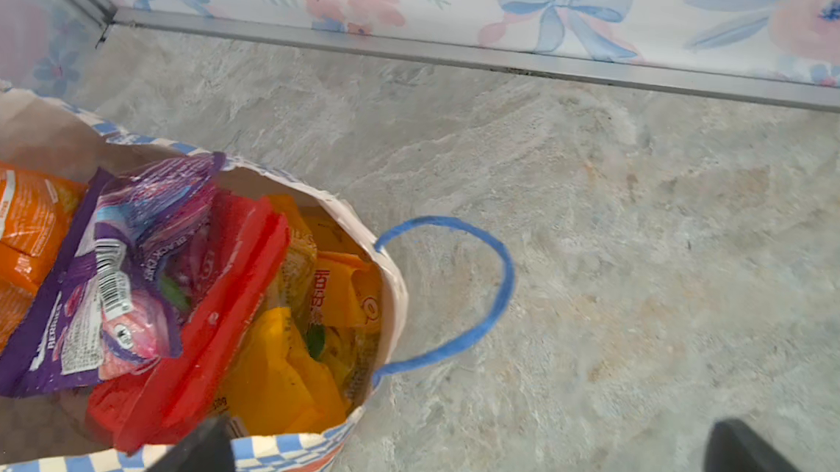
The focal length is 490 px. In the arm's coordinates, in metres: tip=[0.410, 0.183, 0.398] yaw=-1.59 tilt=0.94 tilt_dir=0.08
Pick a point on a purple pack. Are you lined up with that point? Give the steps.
Purple pack: pixel (109, 316)
Going straight down, the gripper lands at: (537, 436)
Offset right in the image ~ -0.186 m
Offset up in the image ~ 0.046 m
Image right, in the arm's axes = (cos(yaw), sin(yaw)) = (cos(-1.59), sin(-1.59)) = (-0.019, -1.000)
Image up, in the arm's axes = (-sin(yaw), cos(yaw)) = (1.000, -0.019)
Move = offset right * image right + offset up * image up = -0.186 * (-0.019, -1.000) + 0.046 * (1.000, -0.019) = (0.050, 0.185) m
Target = tip + move = (0.410, 0.183) + (0.050, 0.185) = (0.460, 0.368) m
Distance to move = sqrt(0.050**2 + 0.185**2) = 0.192 m
Lined up (within 0.02 m)? 0.192 >= 0.02, so no
